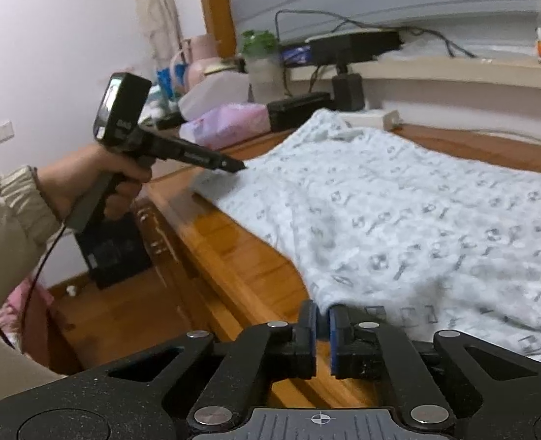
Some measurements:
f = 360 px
> What's the depth of the patterned garment @ (487, 225) in this frame?
[A] 0.126 metres
[B] 0.438 metres
[C] 0.067 metres
[D] 0.235 metres
D
> From this vantage point, how far off is pixel (245, 135)?
[A] 0.679 metres
[B] 0.158 metres
[C] 0.327 metres
[D] 0.076 metres
A
> Which is farther out, pixel (213, 26) or pixel (19, 79)?
[A] pixel (213, 26)
[B] pixel (19, 79)
B
> is the camera less than 0.14 metres away from pixel (139, 90)
[A] Yes
[B] No
B
> Let me know the depth of pixel (300, 155).
[A] 0.474 metres
[B] 0.870 metres
A
> Estimate the camera's range to pixel (299, 156).
[A] 0.779 metres
[B] 0.475 metres
B
> Calculate the distance from pixel (213, 26) to the patterned garment @ (487, 225).
[A] 1.212 metres
[B] 0.711 metres
A
